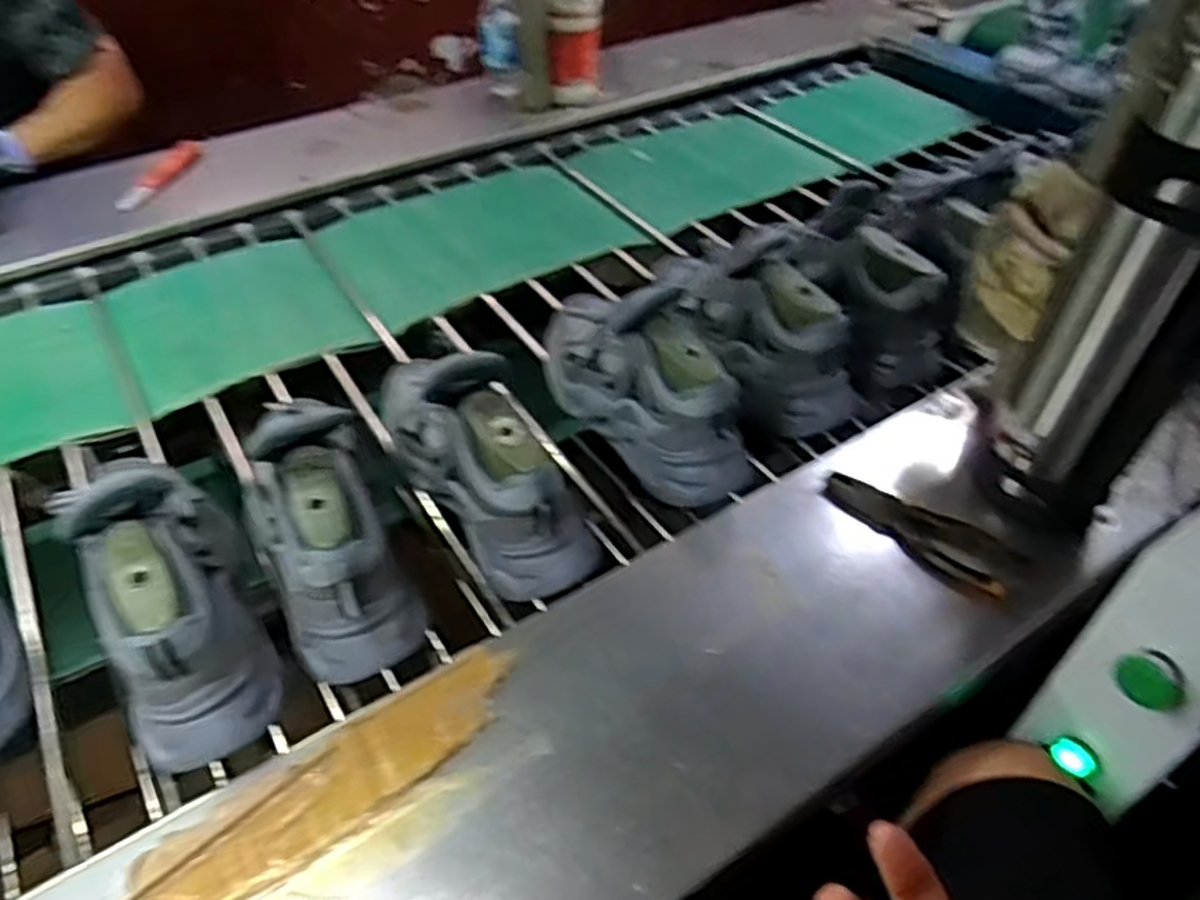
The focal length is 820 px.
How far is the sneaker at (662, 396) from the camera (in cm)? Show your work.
Edges: (582, 294), (709, 506)
Physical size across the line of sight ≈ 24.8 cm
Size in the image = √((709 − 582)² + (506 − 294)²) = 247 px
Depth = focal length × physical size ÷ size in the image = 820 × 24.8 ÷ 247 = 82.3 cm
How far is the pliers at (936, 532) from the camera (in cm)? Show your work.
Edges: (824, 482), (1016, 578)
Physical size across the line of sight ≈ 19.2 cm
Size in the image = √((1016 − 824)² + (578 − 482)²) = 215 px
Depth = focal length × physical size ÷ size in the image = 820 × 19.2 ÷ 215 = 73.2 cm
